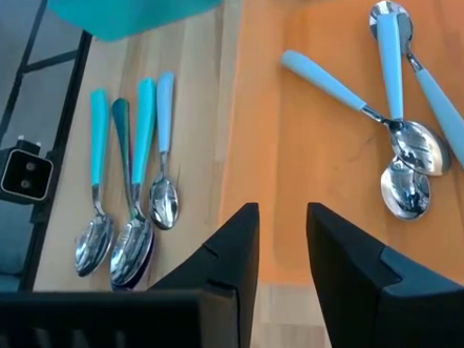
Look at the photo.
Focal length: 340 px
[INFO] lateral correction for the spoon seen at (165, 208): Left.
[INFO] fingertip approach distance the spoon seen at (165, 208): 16.2 cm.
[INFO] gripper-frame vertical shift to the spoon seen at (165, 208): Down 8.2 cm.
